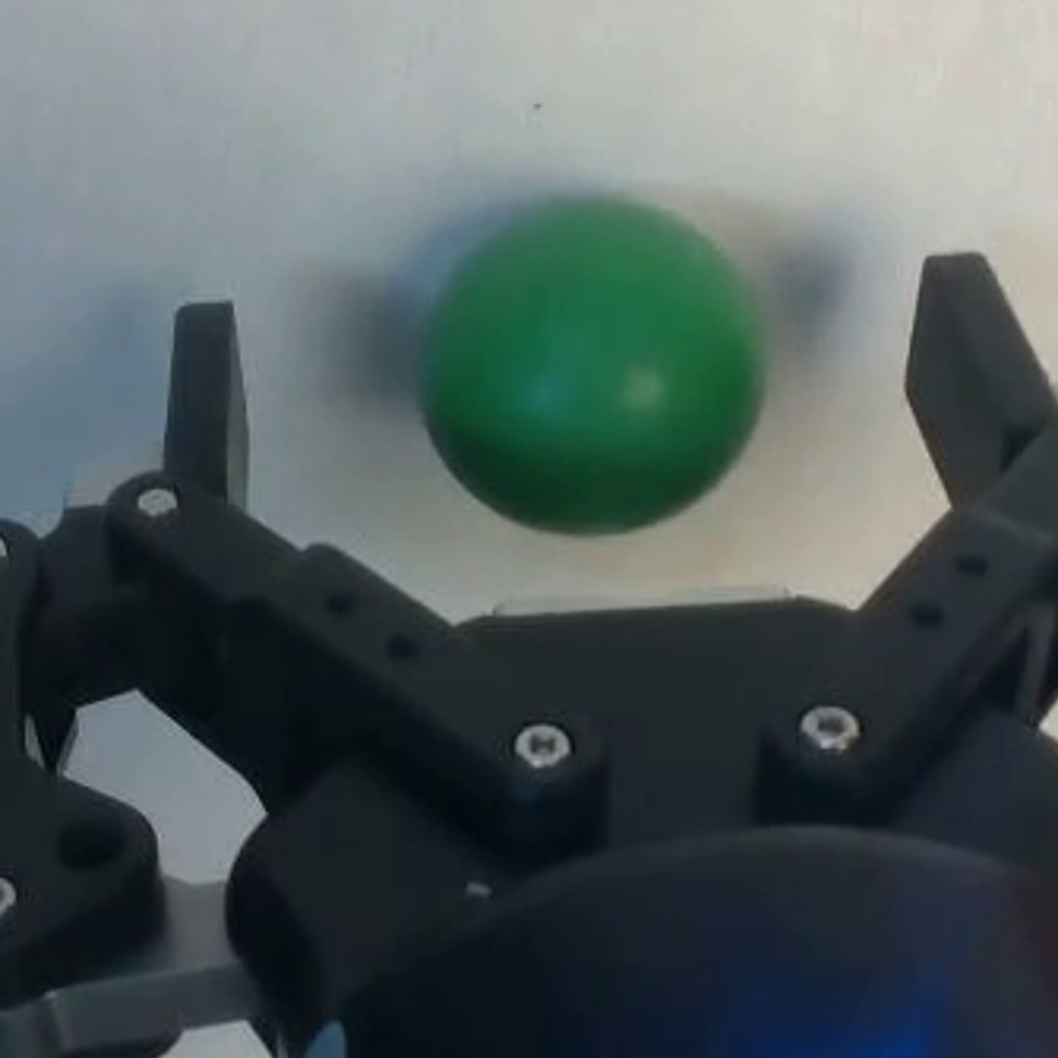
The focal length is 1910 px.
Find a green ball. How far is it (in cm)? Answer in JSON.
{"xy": [589, 393], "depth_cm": 22.8}
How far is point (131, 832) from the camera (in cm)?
14.9
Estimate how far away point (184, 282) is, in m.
0.27
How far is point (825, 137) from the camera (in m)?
0.25
